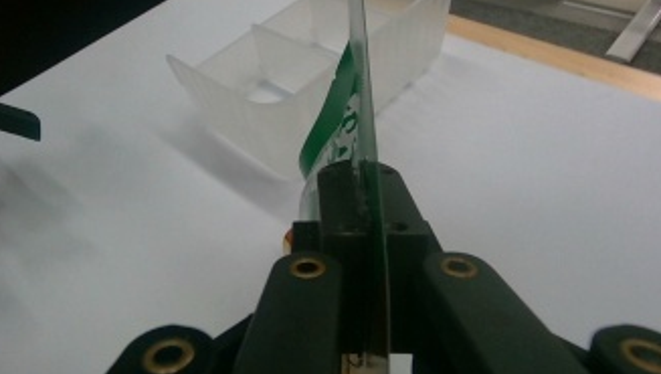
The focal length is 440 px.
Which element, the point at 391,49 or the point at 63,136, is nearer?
the point at 391,49

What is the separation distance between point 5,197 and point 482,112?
428 mm

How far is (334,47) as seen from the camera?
46.2 centimetres

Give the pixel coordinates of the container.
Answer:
(294, 81)

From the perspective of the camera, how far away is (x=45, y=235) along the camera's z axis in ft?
1.15

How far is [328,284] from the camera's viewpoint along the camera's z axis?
6.9 centimetres

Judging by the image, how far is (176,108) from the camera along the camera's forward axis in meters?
0.43

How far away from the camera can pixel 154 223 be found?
1.139 ft

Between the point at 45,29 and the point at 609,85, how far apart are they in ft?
4.26

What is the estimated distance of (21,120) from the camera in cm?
32.7

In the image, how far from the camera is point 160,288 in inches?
12.25

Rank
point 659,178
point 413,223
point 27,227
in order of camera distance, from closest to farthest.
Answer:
point 413,223
point 659,178
point 27,227

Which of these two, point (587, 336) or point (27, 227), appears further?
point (27, 227)

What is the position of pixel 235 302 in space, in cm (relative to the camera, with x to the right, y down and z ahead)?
(-6.4, 7.8, 29.9)

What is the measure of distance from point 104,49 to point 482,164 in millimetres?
453

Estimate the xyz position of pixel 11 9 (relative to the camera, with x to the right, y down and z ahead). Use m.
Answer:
(-0.796, -0.444, 1.047)

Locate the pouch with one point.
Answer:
(354, 89)

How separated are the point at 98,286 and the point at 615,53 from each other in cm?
148.7

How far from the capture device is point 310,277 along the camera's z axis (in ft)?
0.23
